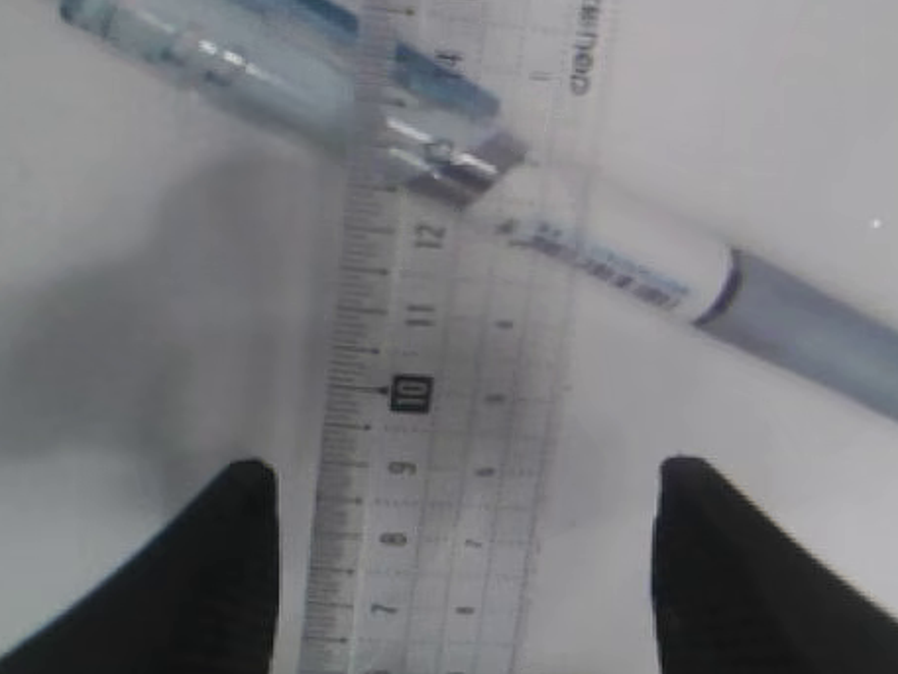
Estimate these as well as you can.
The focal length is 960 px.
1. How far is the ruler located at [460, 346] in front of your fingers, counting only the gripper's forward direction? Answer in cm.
About 1.2 cm.
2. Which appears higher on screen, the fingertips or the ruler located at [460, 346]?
The ruler located at [460, 346].
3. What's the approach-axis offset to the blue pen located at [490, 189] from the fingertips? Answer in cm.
About 1.3 cm.
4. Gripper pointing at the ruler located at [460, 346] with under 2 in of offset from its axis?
Yes.
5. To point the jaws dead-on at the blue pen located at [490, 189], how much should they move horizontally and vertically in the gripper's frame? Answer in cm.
0.2 cm right, 4.0 cm up.
